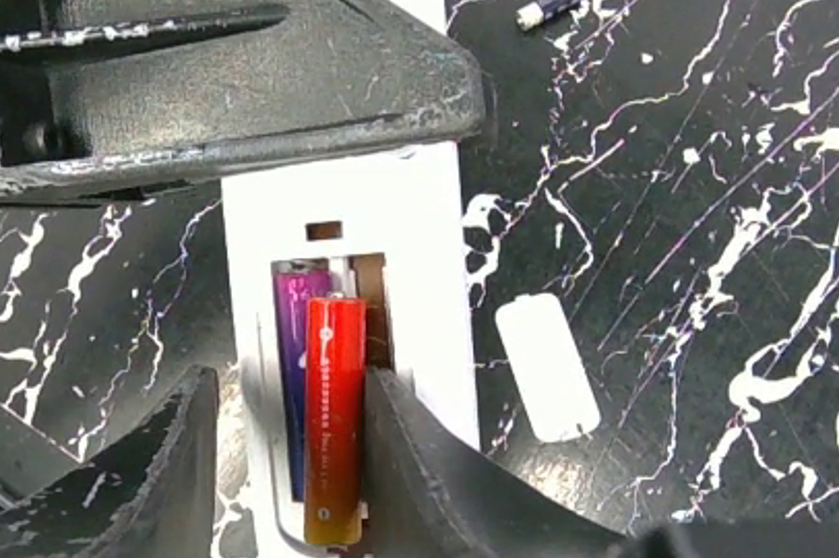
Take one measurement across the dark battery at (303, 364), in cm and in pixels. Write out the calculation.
True size ≈ 3.9 cm
Endpoints: (303, 263), (303, 472)
Size in the image = 472 - 263 = 209 px
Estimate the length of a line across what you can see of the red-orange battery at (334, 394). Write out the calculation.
True size ≈ 4.4 cm
Endpoints: (333, 544), (336, 298)
Size in the image = √((336 - 333)² + (544 - 298)²) = 246 px
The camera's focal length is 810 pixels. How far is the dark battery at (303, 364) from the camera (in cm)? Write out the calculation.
Depth = focal length · true size / size in the image = 810 · 3.9 / 209 = 15.1 cm
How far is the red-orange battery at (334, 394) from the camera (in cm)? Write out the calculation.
Depth = focal length · true size / size in the image = 810 · 4.4 / 246 = 14.5 cm
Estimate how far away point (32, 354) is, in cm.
39.7
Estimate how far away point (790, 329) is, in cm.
32.5
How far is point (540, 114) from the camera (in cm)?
36.3
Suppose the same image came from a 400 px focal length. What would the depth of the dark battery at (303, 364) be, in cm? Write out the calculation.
Depth = focal length · true size / size in the image = 400 · 3.9 / 209 = 7.5 cm
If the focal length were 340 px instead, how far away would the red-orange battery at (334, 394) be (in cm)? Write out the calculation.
Depth = focal length · true size / size in the image = 340 · 4.4 / 246 = 6.1 cm
